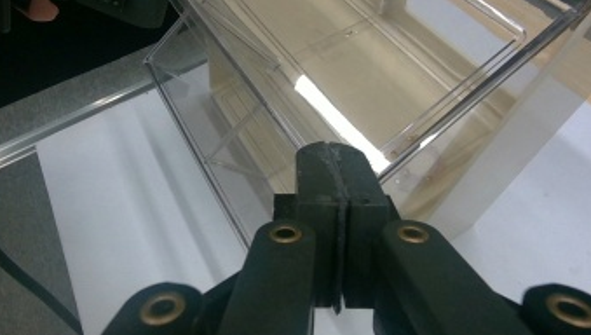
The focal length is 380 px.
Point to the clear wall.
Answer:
(483, 54)

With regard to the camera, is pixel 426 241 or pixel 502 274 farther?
pixel 502 274

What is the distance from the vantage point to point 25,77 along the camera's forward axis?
3.054 ft

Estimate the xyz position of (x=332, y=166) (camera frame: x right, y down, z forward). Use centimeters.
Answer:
(0.9, 0.0, 9.6)

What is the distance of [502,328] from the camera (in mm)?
50

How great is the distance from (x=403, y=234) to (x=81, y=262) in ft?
1.11

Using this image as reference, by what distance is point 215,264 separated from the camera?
1.050 ft

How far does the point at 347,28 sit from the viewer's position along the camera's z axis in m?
0.27

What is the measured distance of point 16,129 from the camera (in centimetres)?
124.4

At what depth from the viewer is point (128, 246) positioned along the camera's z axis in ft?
1.10

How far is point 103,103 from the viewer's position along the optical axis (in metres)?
1.27

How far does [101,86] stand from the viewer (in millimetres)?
1312

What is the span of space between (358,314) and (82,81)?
138.4cm

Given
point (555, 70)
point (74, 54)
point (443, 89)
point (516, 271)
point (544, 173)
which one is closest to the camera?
point (555, 70)

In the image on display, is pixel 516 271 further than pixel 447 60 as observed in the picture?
Yes

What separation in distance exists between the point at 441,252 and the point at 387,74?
0.20m

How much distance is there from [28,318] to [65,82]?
79.6 centimetres

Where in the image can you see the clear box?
(344, 54)

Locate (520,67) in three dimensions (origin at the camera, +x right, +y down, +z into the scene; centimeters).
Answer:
(6.3, -2.8, 10.4)
